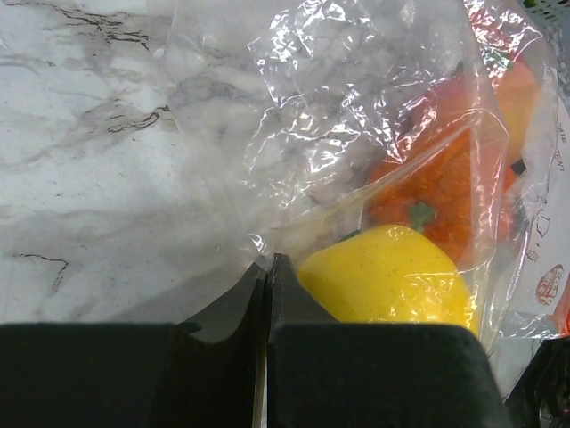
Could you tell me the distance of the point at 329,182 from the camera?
0.197 m

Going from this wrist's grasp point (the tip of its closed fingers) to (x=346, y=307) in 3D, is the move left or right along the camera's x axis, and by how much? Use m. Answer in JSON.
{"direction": "right", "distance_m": 0.029}

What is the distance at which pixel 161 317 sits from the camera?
0.458ft

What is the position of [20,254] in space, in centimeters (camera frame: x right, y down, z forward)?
(-8.8, 1.2, 11.3)

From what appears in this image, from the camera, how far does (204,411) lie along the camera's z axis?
4.4 centimetres

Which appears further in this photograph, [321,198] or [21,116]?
[321,198]

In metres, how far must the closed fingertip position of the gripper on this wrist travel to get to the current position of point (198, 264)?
0.032

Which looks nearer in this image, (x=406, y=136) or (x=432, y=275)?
(x=432, y=275)

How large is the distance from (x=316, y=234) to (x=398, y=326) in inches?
5.82

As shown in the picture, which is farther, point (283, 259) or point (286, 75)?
point (286, 75)

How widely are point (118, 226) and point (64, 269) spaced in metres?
0.023

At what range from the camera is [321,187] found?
19.4 cm

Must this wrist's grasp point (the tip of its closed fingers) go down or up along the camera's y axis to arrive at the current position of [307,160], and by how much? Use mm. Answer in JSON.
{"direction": "up", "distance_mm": 50}

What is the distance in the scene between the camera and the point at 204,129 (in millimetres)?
156

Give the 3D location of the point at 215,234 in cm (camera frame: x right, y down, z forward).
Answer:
(-3.3, 0.7, 15.6)

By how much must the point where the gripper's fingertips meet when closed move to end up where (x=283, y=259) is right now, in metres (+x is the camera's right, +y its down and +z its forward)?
(0.005, -0.003, -0.016)

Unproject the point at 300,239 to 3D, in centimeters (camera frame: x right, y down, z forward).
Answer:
(0.6, 1.0, 17.7)

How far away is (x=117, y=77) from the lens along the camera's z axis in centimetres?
13.5

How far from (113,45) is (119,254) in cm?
8.1

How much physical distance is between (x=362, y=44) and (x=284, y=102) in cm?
8.5

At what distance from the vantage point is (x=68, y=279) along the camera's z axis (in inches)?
4.76

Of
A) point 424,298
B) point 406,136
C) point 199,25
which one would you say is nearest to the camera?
point 424,298

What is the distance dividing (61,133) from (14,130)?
13mm

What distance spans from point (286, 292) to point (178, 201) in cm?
7.2

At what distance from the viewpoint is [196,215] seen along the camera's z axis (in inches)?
5.96

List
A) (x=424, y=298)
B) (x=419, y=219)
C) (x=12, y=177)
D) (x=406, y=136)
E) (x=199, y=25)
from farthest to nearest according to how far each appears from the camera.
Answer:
1. (x=406, y=136)
2. (x=419, y=219)
3. (x=199, y=25)
4. (x=424, y=298)
5. (x=12, y=177)

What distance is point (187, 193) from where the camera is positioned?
14.9 cm
